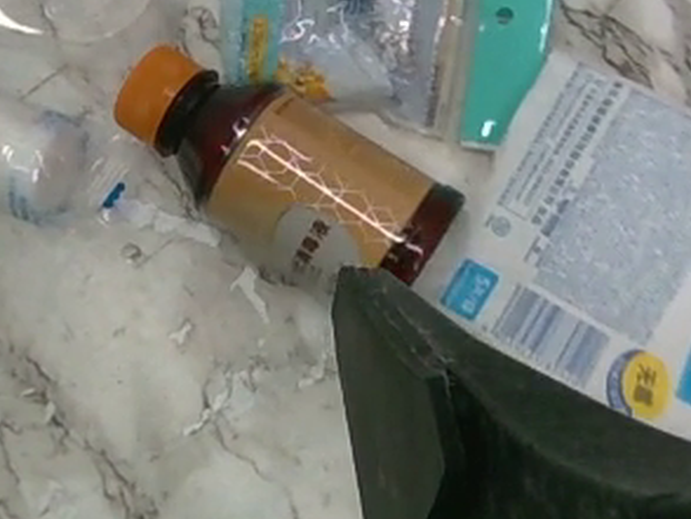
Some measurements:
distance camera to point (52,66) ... 29 centimetres
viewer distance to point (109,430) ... 29 centimetres
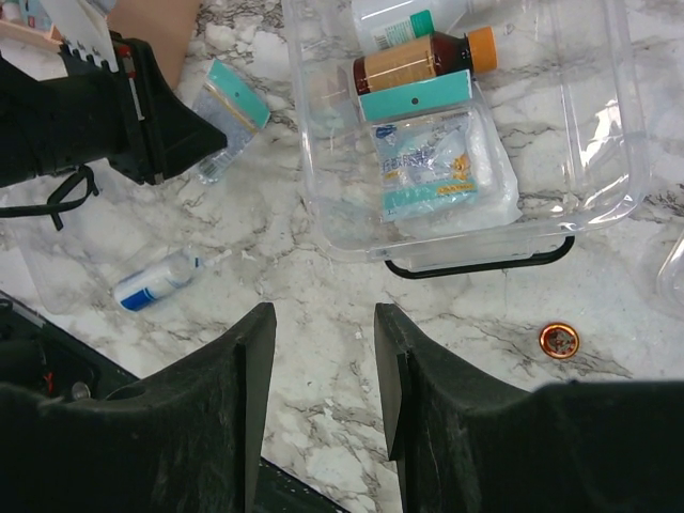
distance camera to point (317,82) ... 37 centimetres
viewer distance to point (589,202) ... 29 centimetres
